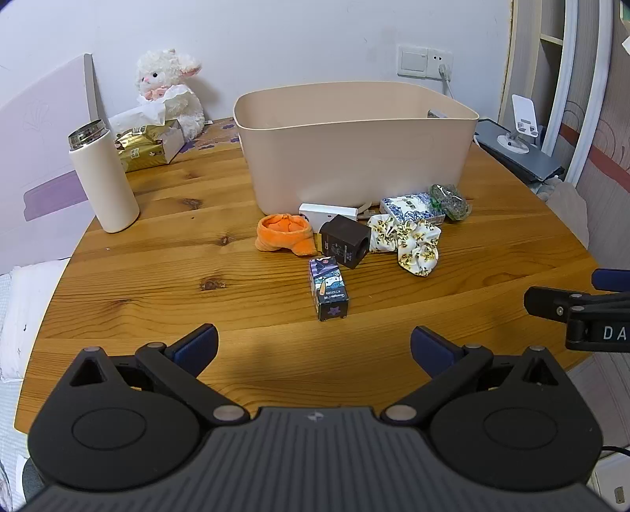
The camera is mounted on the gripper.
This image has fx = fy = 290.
What is the true 3D distance from the spot at (212, 294) to the spot at (109, 188)?
A: 8.3 inches B: 5.7 inches
Answer:
A: 8.3 inches
What's farther from the viewpoint: the spot at (395, 370) or the spot at (109, 188)?
A: the spot at (109, 188) B: the spot at (395, 370)
Answer:
A: the spot at (109, 188)
whats closer to the camera the spot at (235, 190) or the spot at (212, 294)
A: the spot at (212, 294) B: the spot at (235, 190)
Answer:
A: the spot at (212, 294)
